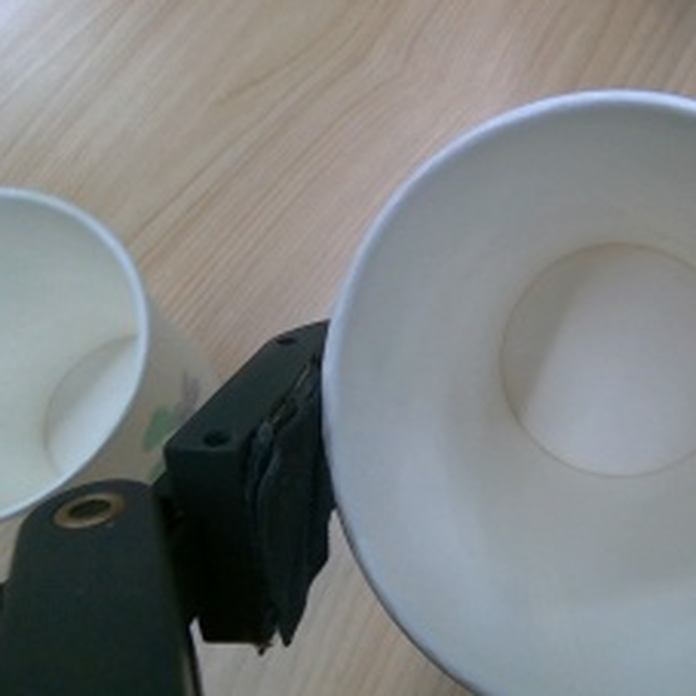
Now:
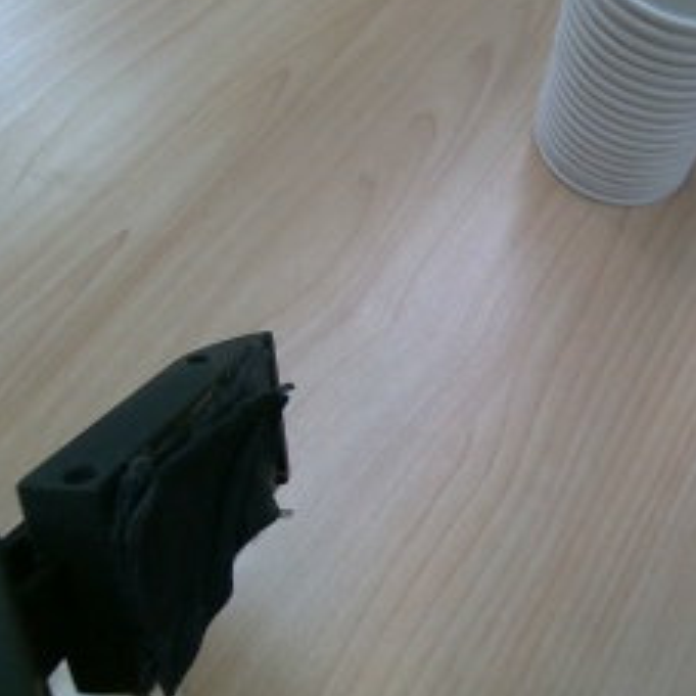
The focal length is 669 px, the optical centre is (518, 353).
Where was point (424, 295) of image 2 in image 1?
[433, 43]
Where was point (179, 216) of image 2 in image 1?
out of view
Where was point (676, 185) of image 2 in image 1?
out of view
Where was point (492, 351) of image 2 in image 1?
[501, 92]
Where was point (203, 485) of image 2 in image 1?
on the gripper
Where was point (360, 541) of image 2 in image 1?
hidden
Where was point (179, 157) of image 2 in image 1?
out of view
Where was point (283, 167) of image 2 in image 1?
out of view
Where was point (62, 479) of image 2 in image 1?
on the gripper
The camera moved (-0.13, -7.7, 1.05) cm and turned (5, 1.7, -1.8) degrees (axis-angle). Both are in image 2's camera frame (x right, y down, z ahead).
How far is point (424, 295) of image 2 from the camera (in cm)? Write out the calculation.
In image 1: (433, 43)
Lens distortion: small
Without the rotation = (433, 43) rotated by (-5, -1.7, 1.8) degrees = (425, 108)
Parallax in y = 108 - 295 = -187 px
Pixels from centre = 108 - 353 = -245 px
Depth = (focal length * move down - pixels from centre * move ahead) / parallax = (669 * (-7.7) - (-245) * 1.05) / (-187) = (-5151.3 - (-257.25)) / (-187) = -4894.05 / (-187) = 26.2 cm
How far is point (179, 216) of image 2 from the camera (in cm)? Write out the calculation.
In image 1: out of view, so can't triangulate
Depth ≈ 25.9 cm
